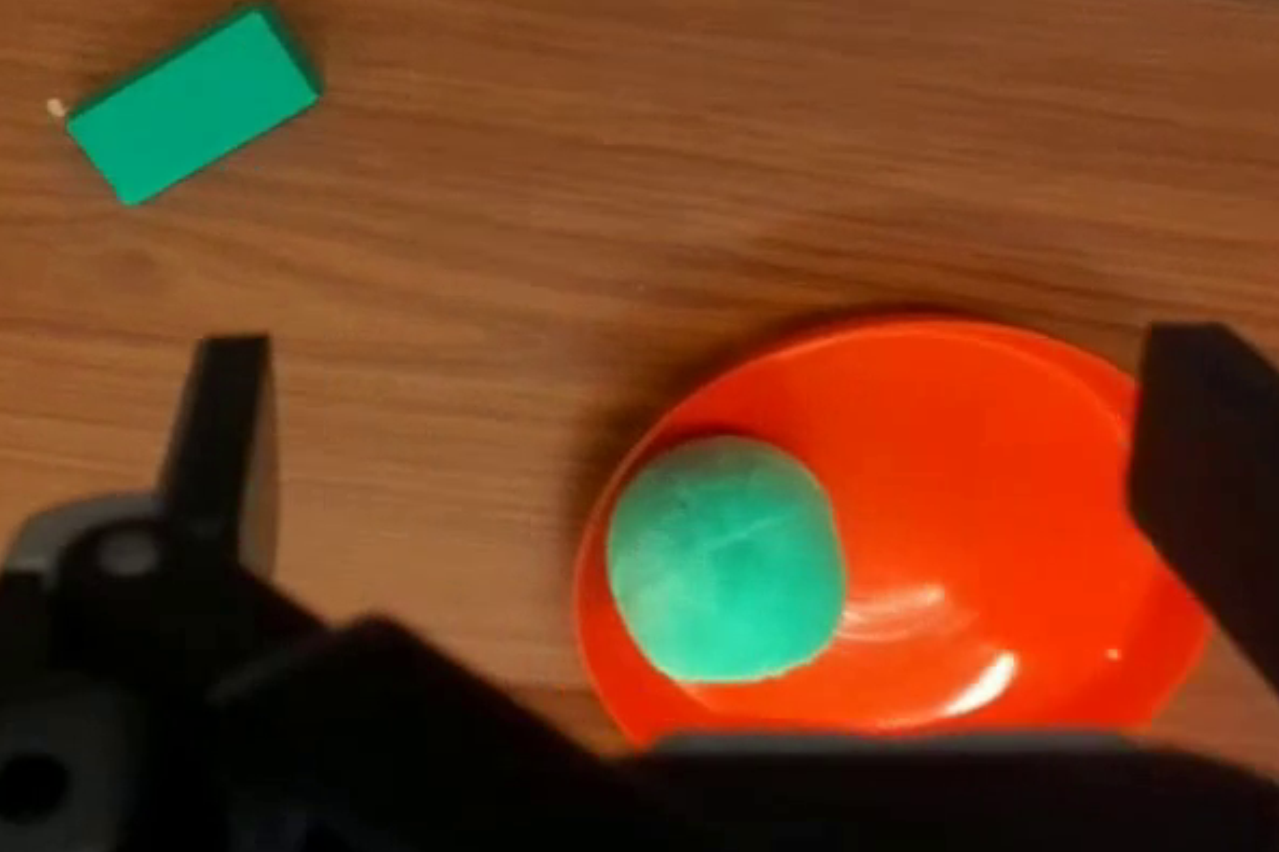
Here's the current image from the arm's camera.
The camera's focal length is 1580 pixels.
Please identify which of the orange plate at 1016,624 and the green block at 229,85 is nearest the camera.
The green block
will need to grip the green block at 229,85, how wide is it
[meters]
Approximately 0.029 meters
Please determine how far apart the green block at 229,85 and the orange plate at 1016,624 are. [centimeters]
Approximately 28.6 centimeters
